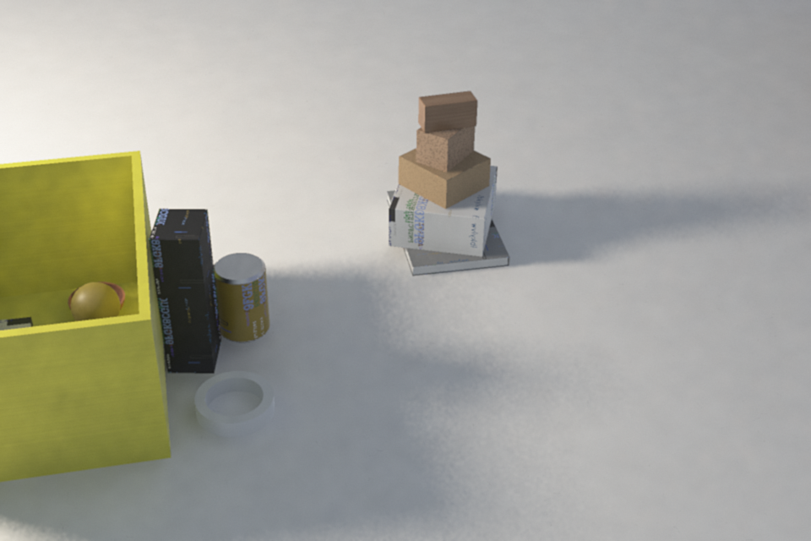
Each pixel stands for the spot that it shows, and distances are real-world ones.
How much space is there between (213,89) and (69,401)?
1.056 metres

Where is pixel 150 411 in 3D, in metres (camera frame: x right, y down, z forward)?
(-0.309, 0.171, 1.403)

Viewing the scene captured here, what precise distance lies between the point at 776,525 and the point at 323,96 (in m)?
1.257

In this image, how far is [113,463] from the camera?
1439 millimetres

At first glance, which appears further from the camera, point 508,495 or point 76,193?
point 76,193

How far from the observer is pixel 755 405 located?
60.80 inches

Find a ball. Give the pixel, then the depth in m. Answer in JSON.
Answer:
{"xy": [95, 302], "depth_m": 1.580}

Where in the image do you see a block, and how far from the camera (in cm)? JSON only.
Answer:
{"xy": [448, 112], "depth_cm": 173.4}

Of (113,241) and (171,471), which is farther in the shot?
(113,241)

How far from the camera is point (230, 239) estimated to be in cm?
185.6

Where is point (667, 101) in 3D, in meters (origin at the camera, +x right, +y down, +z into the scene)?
(0.514, -0.330, 2.265)

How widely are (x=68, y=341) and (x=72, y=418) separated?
0.382 feet

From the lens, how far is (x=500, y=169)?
2.046 m

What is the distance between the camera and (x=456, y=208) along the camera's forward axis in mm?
1774

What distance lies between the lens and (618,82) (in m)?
2.333

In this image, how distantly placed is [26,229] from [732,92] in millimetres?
1386

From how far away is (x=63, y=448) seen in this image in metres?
1.408

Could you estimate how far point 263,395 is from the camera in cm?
152.7
